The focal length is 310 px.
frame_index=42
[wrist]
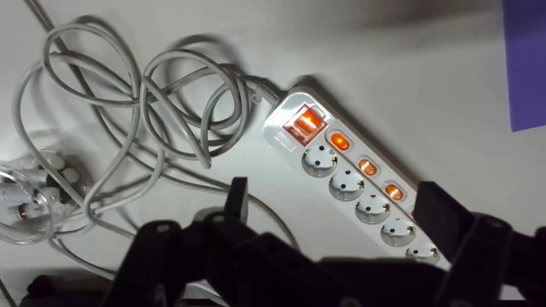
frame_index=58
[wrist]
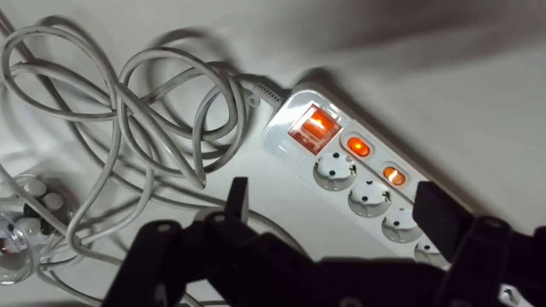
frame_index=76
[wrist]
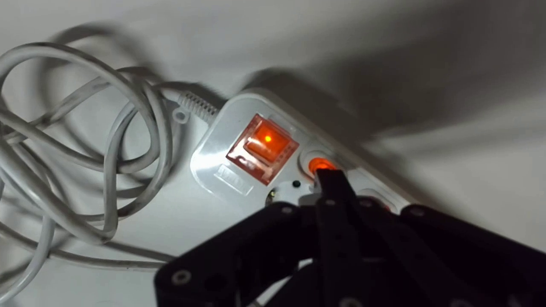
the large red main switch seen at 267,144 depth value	187 mm.
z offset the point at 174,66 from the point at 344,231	113 mm.
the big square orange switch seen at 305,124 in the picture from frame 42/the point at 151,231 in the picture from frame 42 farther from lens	The big square orange switch seen at 305,124 in the picture from frame 42.
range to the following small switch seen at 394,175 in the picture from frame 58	275 mm.
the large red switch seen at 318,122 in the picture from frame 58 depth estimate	265 mm.
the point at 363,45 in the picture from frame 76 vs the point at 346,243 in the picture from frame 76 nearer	The point at 346,243 in the picture from frame 76.
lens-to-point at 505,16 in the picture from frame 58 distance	247 mm.
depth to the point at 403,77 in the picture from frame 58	275 mm.
